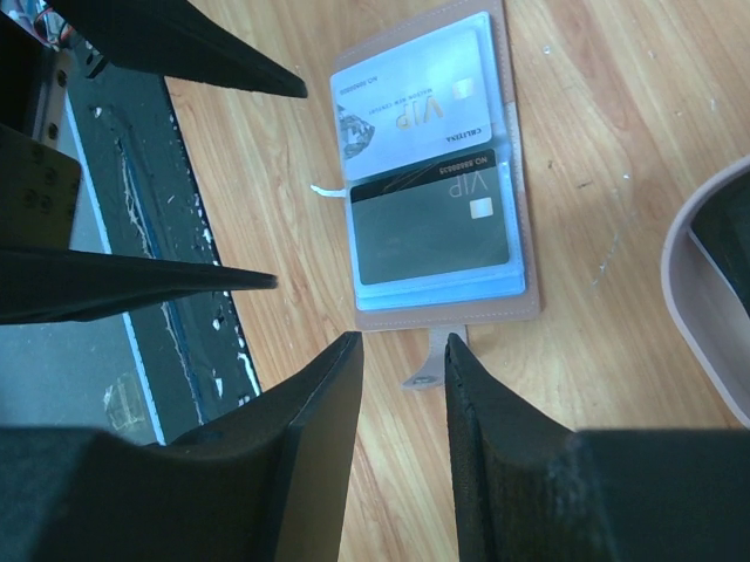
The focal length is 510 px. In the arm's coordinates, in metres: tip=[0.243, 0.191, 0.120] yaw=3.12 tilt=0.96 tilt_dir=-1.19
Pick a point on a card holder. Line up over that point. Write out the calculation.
Card holder: pixel (444, 314)
Going straight down, the gripper lands at: (515, 317)
Gap right in the image: about -0.037 m
Gap up in the image: about 0.000 m
Image right, in the arm's axes = (cos(yaw), sin(yaw)) = (cos(3.12), sin(3.12)) = (-1.000, 0.022)
Image up, in the arm's axes = (-sin(yaw), cos(yaw)) = (-0.022, -1.000)
Move = gap right * image right + gap up * image up = -0.037 * (-1.000, 0.022) + 0.000 * (-0.022, -1.000) = (0.037, -0.001) m
Goal = tip + move = (0.243, 0.191) + (0.037, -0.001) = (0.280, 0.190) m
Length of the move = sqrt(0.037^2 + (-0.001)^2) = 0.037 m
Lined up before the move (within 0.02 m)? 0.037 >= 0.02, so no
